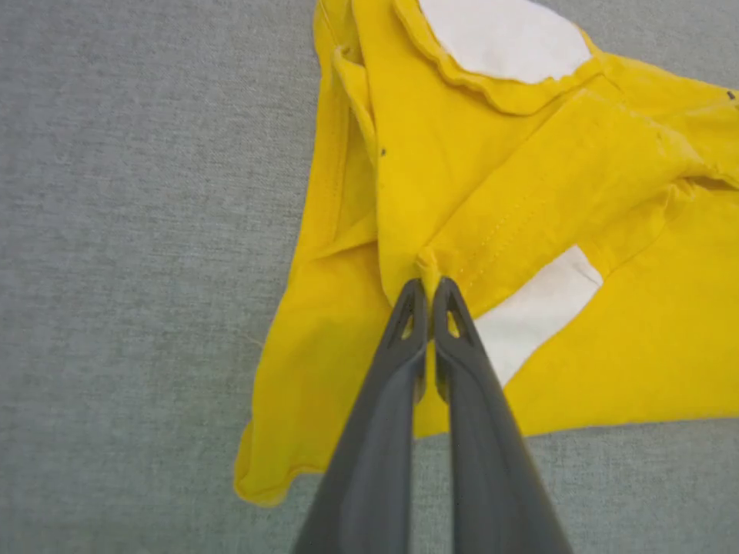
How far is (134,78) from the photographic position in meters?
0.141

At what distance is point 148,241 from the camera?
0.421ft

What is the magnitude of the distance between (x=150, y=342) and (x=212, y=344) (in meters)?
0.018

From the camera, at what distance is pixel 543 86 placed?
130 mm

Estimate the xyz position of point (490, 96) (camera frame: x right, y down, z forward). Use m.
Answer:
(0.043, -0.064, 0.126)

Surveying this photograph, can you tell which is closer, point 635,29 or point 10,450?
point 10,450

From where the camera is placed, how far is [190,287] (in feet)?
0.417

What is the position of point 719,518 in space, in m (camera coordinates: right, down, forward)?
(0.137, 0.096, 0.129)

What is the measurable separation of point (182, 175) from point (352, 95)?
0.064m

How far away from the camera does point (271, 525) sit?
0.117 meters

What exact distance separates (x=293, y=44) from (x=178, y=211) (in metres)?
0.083

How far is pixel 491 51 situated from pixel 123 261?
0.145 metres

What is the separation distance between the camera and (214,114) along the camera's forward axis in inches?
5.57

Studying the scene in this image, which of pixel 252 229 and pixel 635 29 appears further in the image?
pixel 635 29

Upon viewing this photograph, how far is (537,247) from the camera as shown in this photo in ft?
0.387

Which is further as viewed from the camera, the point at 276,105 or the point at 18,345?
the point at 276,105

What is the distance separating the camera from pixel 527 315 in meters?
0.124

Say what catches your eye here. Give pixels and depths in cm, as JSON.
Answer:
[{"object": "garment", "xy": [663, 353], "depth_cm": 13.3}]
